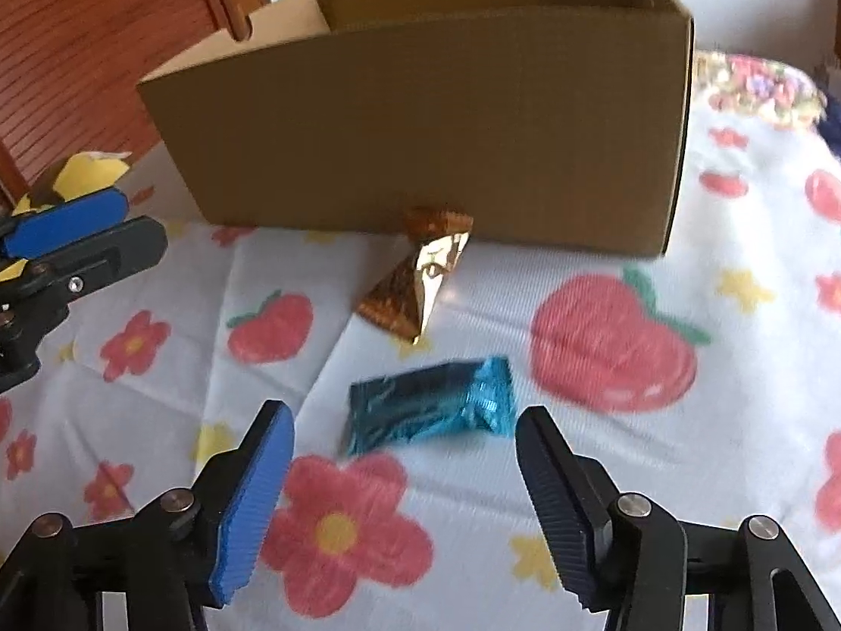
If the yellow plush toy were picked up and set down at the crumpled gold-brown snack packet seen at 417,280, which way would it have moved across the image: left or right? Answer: Right
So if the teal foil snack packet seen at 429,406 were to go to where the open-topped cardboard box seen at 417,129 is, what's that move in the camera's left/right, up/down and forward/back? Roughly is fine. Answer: 0 cm to the left, then 11 cm up, then 3 cm forward
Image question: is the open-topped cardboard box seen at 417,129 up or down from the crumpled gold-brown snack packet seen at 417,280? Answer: Up
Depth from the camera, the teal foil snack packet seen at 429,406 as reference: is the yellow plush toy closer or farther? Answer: Farther
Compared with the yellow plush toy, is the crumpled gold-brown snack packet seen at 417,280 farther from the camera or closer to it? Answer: Closer
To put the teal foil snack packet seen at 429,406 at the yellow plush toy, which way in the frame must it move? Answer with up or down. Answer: Up
